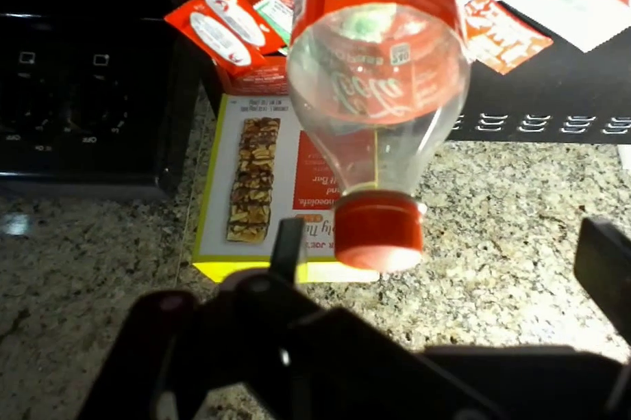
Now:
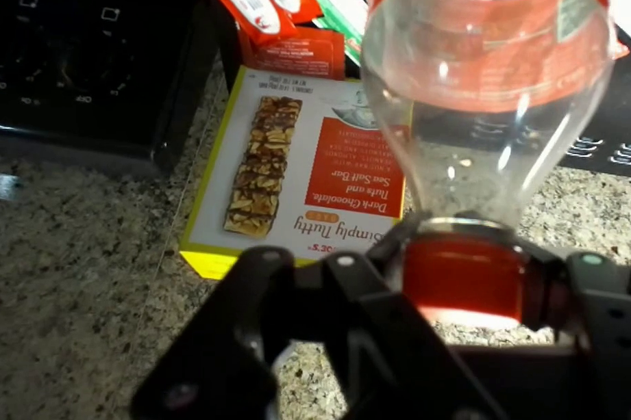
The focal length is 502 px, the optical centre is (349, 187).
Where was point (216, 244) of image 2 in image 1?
[222, 253]
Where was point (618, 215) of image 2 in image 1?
[583, 176]
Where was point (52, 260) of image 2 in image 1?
[83, 284]
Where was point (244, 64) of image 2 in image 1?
[225, 92]
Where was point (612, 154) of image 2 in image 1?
[562, 125]
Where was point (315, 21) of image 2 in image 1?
[281, 50]
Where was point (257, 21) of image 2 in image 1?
[231, 57]
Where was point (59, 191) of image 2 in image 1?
[79, 223]
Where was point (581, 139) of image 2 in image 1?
[531, 117]
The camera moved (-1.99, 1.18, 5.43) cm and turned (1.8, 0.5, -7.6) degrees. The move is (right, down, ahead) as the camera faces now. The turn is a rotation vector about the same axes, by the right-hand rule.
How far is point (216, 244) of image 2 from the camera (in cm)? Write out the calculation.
Same point in image 1: (222, 253)
Lens distortion: small
Without the rotation = (222, 253) rotated by (-1.8, -0.5, 7.6) degrees = (208, 251)
Parallax in x = 208 − 216 = -8 px, too small to triangulate
Depth ≈ 31.6 cm
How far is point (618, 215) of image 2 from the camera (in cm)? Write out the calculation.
Same point in image 1: (583, 176)
Lens distortion: small
Without the rotation = (583, 176) rotated by (-1.8, -0.5, 7.6) degrees = (576, 222)
Parallax in x = 576 − 618 = -42 px
Pixels from centre = 576 − 349 = 227 px
Depth = (focal length × move right − pixels from centre × move ahead) / parallax = (502 × (-1.99) − 227 × 5.43) / (-42) = (-998.98 − 1232.61) / (-42) = -2231.59 / (-42) = 53.1 cm
